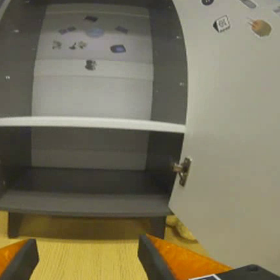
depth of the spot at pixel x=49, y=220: 36.2 cm
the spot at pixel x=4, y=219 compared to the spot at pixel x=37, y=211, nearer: The spot at pixel x=37, y=211
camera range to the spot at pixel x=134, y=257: 31.1 cm
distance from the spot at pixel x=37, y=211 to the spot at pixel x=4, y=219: 13.5 cm
